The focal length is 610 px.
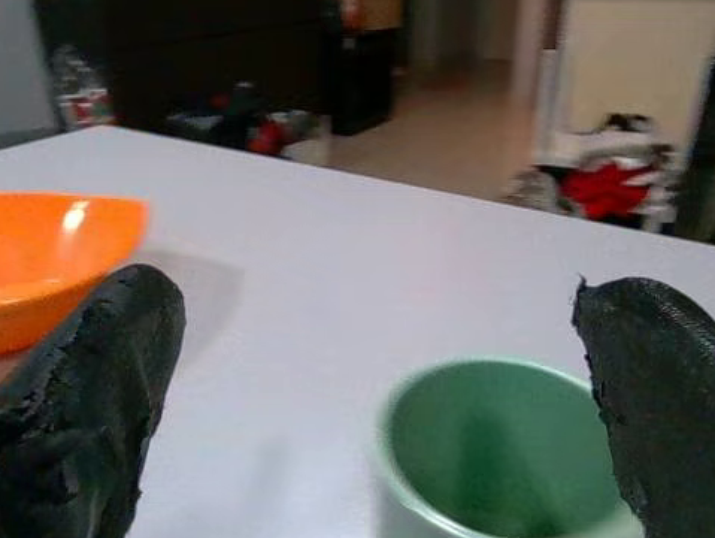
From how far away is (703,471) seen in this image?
0.231ft

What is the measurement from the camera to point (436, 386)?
0.22m

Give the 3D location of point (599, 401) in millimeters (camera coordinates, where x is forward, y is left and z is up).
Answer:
(96, -38, -21)

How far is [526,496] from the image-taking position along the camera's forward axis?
0.749 feet

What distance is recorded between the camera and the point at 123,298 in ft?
0.27

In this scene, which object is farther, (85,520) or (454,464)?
(454,464)

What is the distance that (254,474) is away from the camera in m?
0.28

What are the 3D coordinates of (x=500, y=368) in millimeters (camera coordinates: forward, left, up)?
(215, -50, -35)

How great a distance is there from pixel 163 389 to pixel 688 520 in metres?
0.07

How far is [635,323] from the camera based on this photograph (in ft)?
0.28

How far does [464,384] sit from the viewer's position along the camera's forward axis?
0.718 feet

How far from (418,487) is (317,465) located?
7.9 cm

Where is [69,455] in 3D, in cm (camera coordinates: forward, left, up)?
(6.2, 3.0, -1.9)

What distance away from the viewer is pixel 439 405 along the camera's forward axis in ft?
0.72

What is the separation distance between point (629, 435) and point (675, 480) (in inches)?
0.41

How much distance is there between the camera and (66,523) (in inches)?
2.45

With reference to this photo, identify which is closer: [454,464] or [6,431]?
[6,431]

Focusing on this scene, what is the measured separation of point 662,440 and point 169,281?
72 millimetres

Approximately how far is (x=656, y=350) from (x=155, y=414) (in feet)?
0.22

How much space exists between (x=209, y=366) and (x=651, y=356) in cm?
30.6
